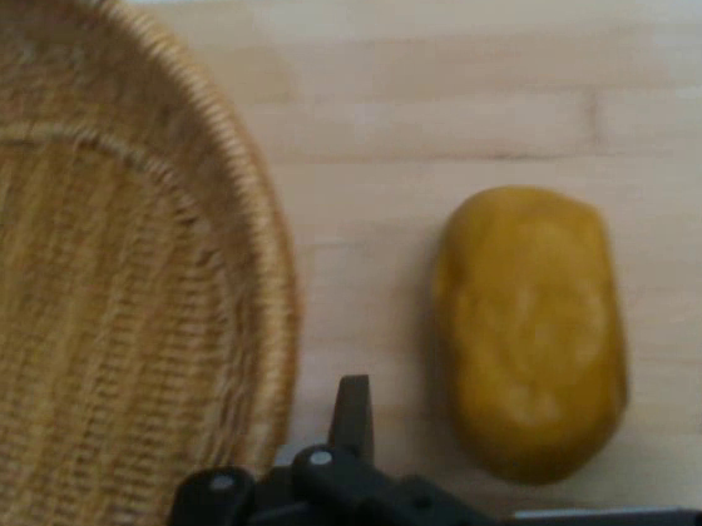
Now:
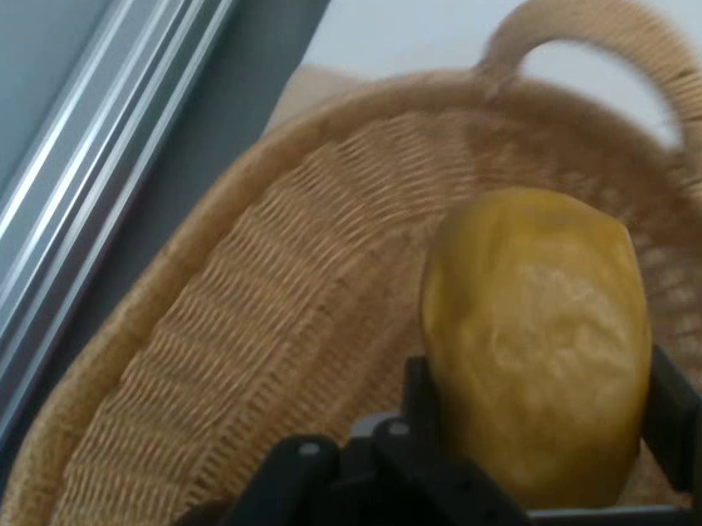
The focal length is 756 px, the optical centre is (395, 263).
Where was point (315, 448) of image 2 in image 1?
on the gripper
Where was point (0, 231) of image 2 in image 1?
out of view
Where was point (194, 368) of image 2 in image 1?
out of view
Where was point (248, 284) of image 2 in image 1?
out of view
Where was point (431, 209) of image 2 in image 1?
out of view
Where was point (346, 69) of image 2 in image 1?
out of view
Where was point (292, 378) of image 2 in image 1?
out of view
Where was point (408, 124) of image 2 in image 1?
out of view
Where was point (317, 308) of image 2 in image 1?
out of view
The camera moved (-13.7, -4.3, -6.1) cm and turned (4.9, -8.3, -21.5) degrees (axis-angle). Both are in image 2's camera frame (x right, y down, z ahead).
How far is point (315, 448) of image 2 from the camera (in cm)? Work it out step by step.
In image 1: it moves with the camera, so can't triangulate
Estimated depth ≈ 12.9 cm
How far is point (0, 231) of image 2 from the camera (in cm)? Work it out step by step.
In image 1: out of view, so can't triangulate
Estimated depth ≈ 45.7 cm
